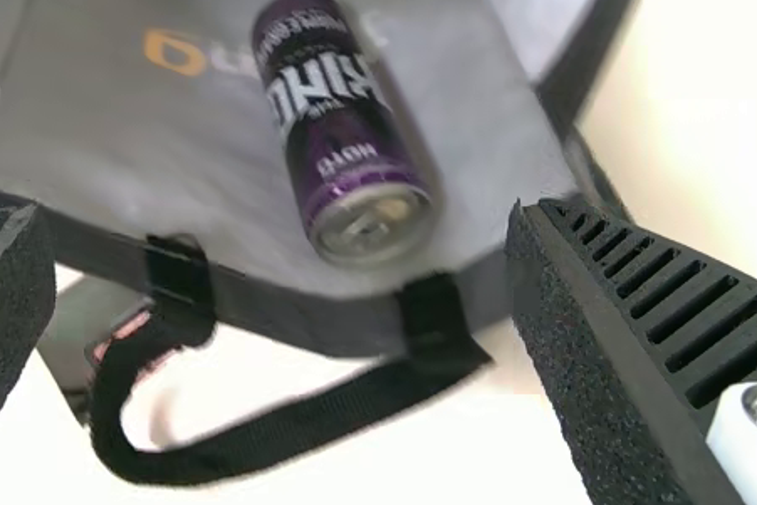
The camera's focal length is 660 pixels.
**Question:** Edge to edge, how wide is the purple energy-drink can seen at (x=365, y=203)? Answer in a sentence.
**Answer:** My estimate is 5.3cm.

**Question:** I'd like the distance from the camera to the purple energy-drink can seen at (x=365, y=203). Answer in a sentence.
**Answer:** I'd estimate 27.2cm.

